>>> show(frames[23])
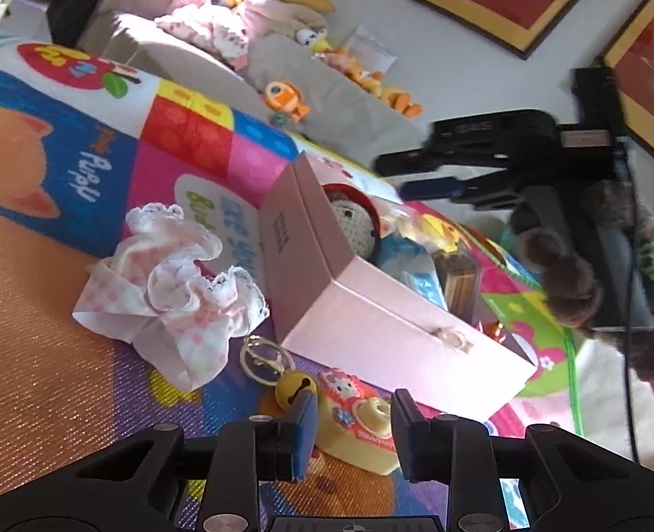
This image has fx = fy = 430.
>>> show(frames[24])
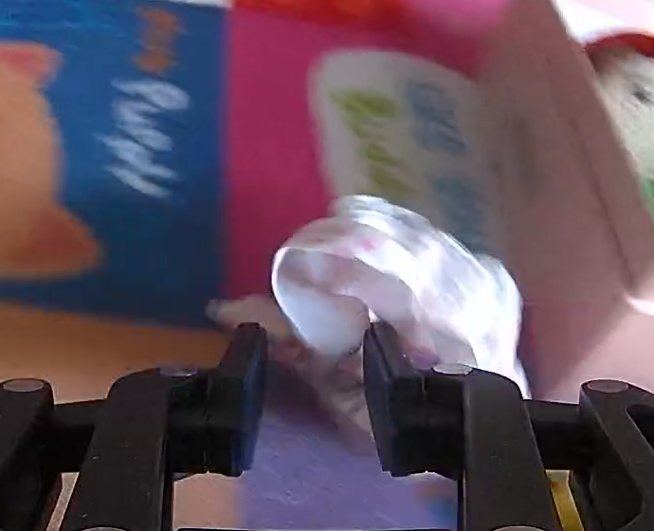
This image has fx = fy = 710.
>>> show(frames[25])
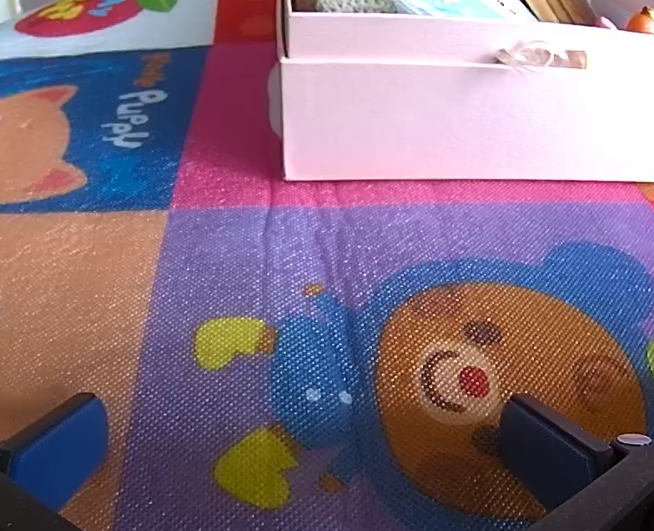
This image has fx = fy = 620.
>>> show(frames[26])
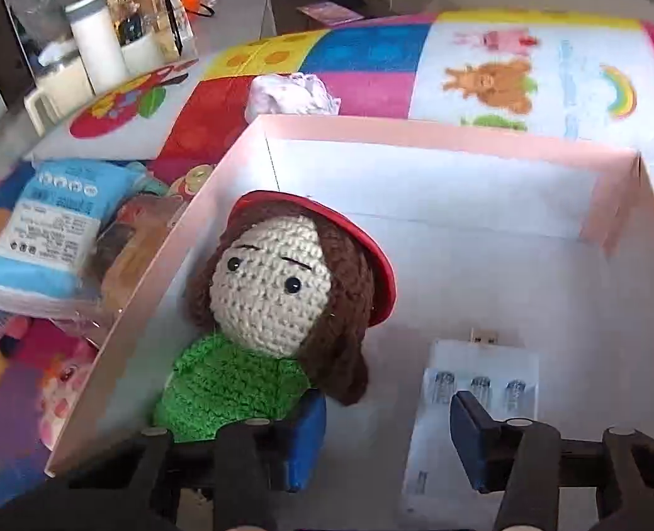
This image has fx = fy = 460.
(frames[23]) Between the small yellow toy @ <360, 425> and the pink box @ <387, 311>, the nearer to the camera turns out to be the small yellow toy.
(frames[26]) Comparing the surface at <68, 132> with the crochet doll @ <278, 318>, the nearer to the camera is the crochet doll @ <278, 318>.
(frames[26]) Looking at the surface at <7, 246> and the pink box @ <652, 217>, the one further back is the surface at <7, 246>.
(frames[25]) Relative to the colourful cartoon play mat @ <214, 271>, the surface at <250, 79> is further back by 0.127 m.
